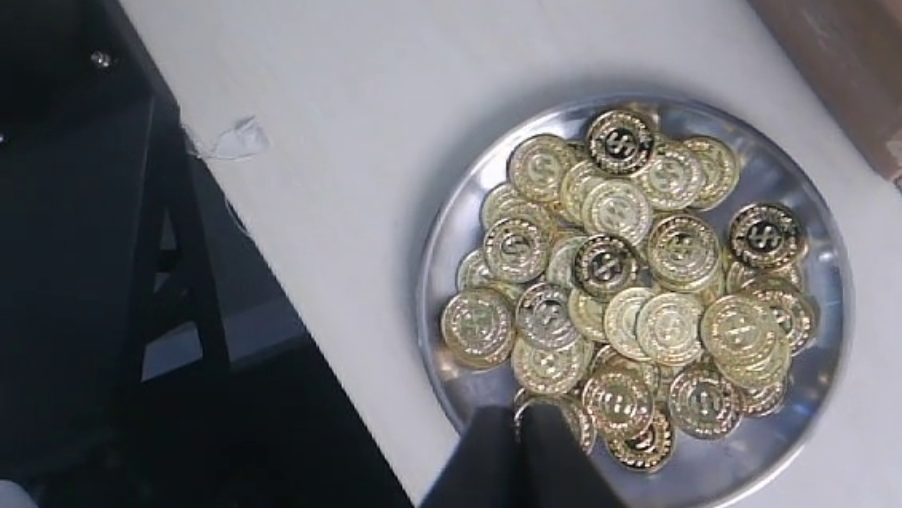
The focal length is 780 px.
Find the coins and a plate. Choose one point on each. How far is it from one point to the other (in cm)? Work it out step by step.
Coins: at (637, 294), depth: about 37.4 cm
Plate: at (771, 456), depth: about 35.7 cm
Gap in the image plane: about 9.1 cm
Depth gap = 37.4 - 35.7 = 1.7 cm
Total distance = sqrt(gap in the image plane^2 + depth gap^2) = sqrt(9.1^2 + 1.7^2) = 9.3 cm
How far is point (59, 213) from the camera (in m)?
0.435
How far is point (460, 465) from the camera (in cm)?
9.6
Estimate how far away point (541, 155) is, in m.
0.393
